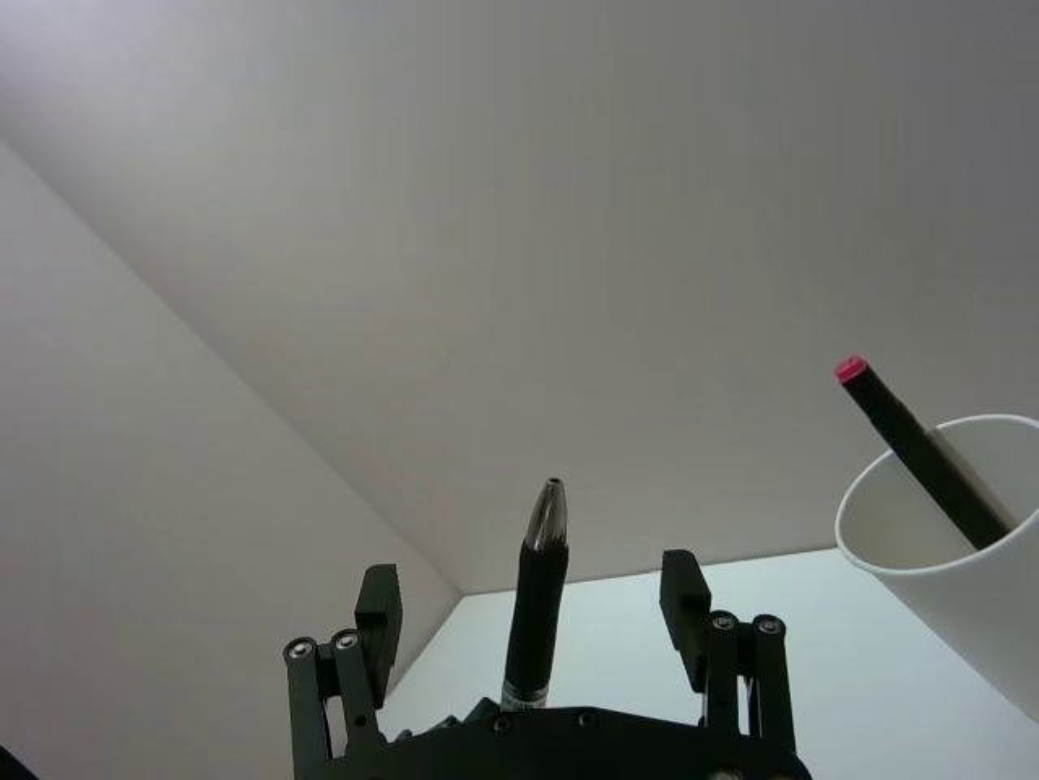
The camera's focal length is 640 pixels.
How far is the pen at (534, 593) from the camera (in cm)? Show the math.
Real size ≈ 1.0 cm
Edges: (516, 591), (560, 597)
Apparent size = √((560 − 516)² + (597 − 591)²) = 44 px
Depth = focal length × real size ÷ apparent size = 640 × 1.0 ÷ 44 = 14.5 cm
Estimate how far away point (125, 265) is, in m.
0.784
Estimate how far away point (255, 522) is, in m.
0.777
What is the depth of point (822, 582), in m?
0.432
